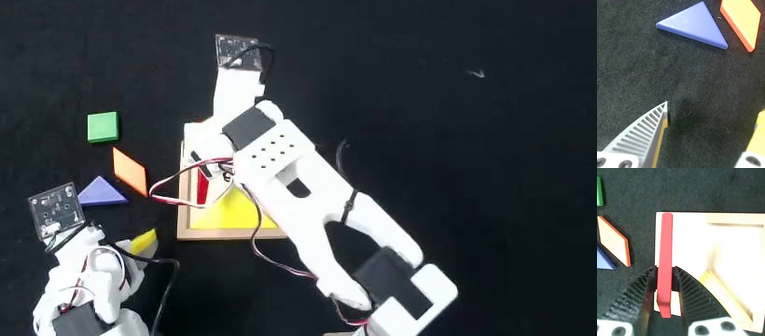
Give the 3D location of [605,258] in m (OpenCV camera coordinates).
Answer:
(-0.101, 0.009, 0.218)

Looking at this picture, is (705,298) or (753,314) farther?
(753,314)

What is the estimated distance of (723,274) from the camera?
0.182 meters

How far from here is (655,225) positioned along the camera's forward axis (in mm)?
200

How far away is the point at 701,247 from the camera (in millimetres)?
185

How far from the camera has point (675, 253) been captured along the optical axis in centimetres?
19.6

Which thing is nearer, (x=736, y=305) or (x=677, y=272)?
(x=677, y=272)

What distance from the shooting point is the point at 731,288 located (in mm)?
181

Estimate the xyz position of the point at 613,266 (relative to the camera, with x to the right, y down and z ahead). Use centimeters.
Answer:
(-9.1, 2.0, 21.8)

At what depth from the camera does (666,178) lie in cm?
18.8

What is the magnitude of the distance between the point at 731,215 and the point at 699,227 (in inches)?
1.37

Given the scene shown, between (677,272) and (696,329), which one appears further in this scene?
(677,272)

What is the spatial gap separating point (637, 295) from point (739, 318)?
13.3 cm

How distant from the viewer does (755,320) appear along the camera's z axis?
179 mm

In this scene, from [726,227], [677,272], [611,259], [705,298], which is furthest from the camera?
[611,259]

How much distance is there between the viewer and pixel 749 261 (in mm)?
172

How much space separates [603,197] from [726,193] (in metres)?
0.155

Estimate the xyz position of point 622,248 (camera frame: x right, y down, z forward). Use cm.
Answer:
(-7.4, -0.5, 20.7)

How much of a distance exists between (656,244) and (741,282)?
10.6 cm

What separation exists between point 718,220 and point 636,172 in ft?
0.377

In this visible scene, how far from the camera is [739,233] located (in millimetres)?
170

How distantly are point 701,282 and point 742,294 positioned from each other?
0.045m

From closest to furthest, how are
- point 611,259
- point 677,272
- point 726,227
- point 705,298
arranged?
point 705,298, point 677,272, point 726,227, point 611,259
